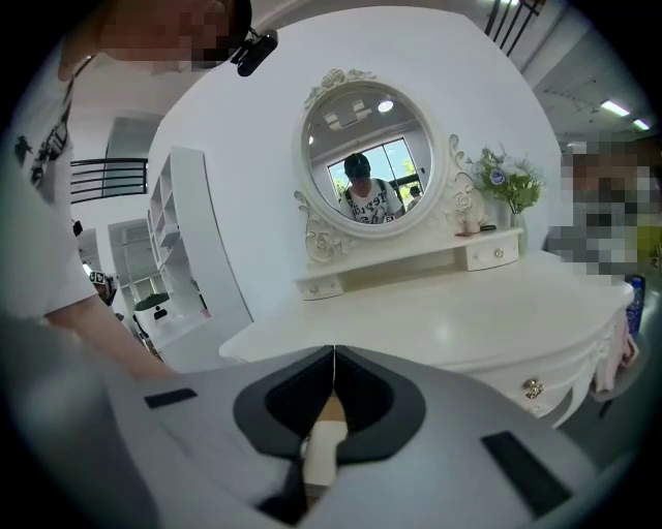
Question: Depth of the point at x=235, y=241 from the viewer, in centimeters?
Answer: Somewhere near 84.4 cm.

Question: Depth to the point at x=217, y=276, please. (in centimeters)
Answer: It's roughly 84.4 cm from the lens.

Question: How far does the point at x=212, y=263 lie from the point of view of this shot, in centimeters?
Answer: Looks like 82.6 cm.

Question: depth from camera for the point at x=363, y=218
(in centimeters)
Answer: The camera is 55.3 cm from the point at x=363, y=218.

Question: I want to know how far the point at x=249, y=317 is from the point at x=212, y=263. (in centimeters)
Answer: Roughly 43.5 cm in a straight line.

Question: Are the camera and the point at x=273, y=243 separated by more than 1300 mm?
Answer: nope

